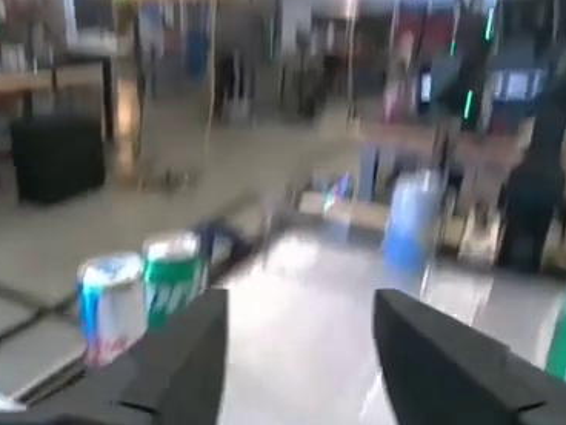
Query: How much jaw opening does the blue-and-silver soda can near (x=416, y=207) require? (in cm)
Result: 5.8
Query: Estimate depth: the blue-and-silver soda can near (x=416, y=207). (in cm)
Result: 61.5
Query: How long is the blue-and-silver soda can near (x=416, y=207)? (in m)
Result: 0.138
